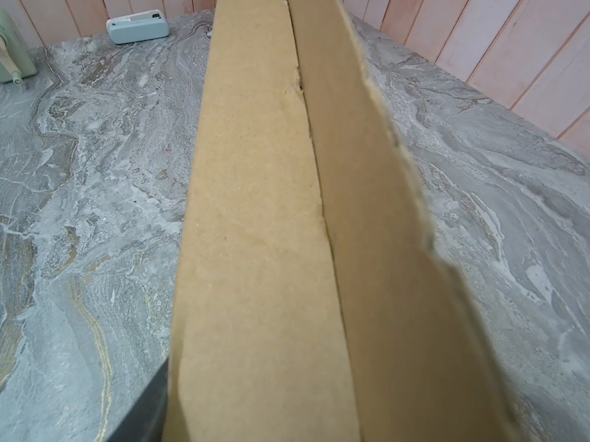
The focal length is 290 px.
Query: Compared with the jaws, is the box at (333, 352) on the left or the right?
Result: Right
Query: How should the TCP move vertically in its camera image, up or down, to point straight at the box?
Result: Up
